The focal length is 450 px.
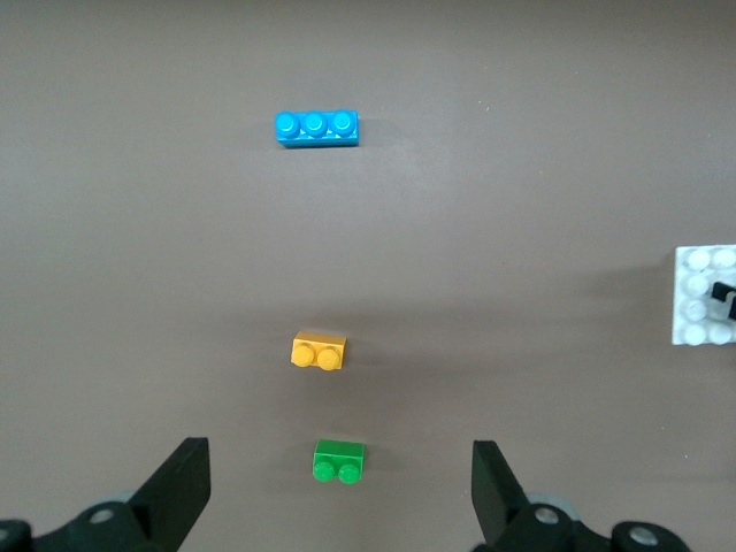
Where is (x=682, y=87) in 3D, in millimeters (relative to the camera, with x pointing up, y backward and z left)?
(235, -537, -378)

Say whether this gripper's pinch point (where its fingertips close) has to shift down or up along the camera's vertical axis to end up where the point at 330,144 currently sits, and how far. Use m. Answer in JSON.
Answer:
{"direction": "up", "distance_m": 0.228}

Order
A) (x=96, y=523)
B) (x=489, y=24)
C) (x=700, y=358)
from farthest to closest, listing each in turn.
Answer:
(x=700, y=358)
(x=489, y=24)
(x=96, y=523)

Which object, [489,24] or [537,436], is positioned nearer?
[489,24]

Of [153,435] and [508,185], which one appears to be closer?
[508,185]

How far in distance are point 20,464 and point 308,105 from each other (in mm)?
624

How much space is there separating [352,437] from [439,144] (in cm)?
39.9

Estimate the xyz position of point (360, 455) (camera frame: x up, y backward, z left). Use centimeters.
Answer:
(-22.6, -57.3, 1.4)

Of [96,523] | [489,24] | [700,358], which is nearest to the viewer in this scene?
[96,523]

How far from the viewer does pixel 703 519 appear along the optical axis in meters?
0.61

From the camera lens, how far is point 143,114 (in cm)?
54.7

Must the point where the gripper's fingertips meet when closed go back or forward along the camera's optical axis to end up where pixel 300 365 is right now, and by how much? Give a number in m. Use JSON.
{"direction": "forward", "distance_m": 0.375}

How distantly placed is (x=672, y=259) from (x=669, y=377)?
15.8 centimetres

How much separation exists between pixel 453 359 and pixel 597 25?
44.3 centimetres

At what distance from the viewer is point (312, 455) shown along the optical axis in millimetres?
606

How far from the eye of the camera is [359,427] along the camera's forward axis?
599 millimetres

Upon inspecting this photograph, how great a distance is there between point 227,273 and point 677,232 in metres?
0.58

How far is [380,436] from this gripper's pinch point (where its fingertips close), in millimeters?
461

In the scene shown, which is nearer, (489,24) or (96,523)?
(96,523)

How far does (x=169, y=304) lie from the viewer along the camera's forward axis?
57.9cm

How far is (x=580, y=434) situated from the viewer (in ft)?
1.96

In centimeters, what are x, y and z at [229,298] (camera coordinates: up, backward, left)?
(-2.2, -57.7, 18.4)

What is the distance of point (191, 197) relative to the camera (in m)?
0.56

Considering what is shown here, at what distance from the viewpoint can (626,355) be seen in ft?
1.91

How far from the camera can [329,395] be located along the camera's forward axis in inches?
23.36

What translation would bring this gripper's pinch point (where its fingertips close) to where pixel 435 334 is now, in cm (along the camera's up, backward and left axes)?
(-0.7, -41.6, -9.3)

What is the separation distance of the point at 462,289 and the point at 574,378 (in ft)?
0.63
